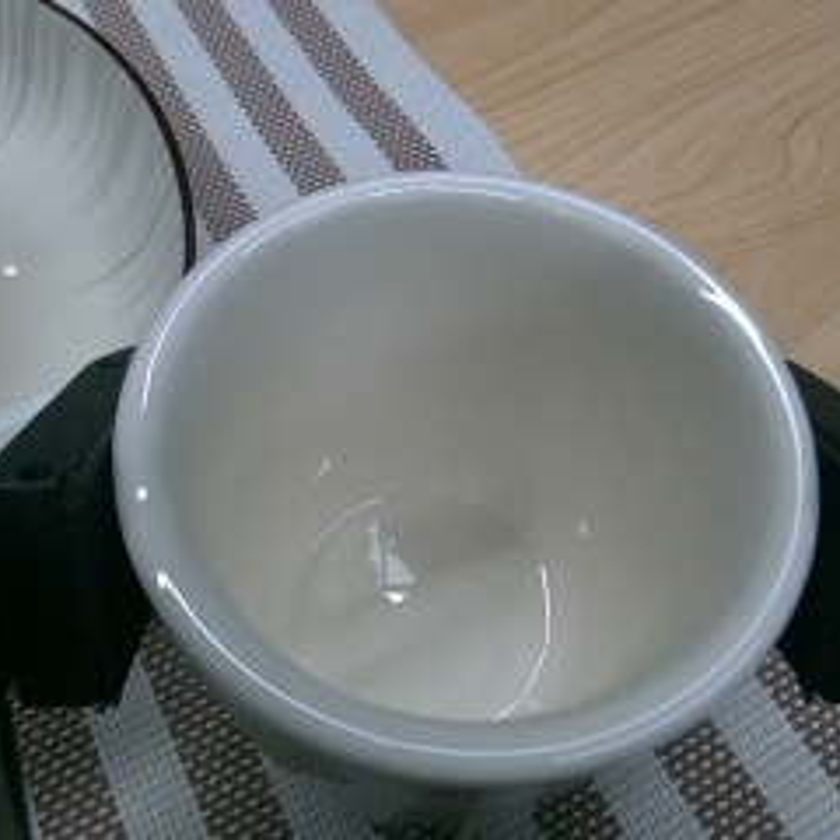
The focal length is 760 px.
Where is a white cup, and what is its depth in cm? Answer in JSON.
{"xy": [467, 467], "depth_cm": 12.1}
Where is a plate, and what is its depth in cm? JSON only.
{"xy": [82, 253], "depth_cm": 15.4}
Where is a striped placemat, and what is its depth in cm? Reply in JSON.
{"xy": [309, 106], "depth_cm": 19.0}
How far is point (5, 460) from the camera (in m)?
0.08
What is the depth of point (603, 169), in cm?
18.2
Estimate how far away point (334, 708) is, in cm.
6.1
